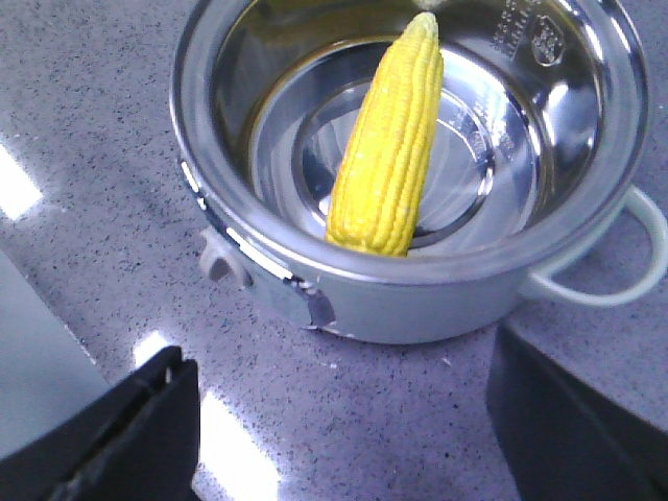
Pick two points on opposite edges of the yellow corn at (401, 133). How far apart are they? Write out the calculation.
Physical span: about 4.7 cm
Edges: (355, 125), (433, 139)
Span in the image = sqrt((433 - 355)^2 + (139 - 125)^2) = 79 px
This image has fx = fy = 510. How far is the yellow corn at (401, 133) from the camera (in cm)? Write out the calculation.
Distance from the camera = focal length * physical span / span in the image = 510 * 4.7 / 79 = 30.3 cm
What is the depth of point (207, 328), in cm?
35.0
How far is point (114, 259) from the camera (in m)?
0.371
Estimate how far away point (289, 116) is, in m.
0.357
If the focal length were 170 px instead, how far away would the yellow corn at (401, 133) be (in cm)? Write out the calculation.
Distance from the camera = focal length * physical span / span in the image = 170 * 4.7 / 79 = 10.1 cm
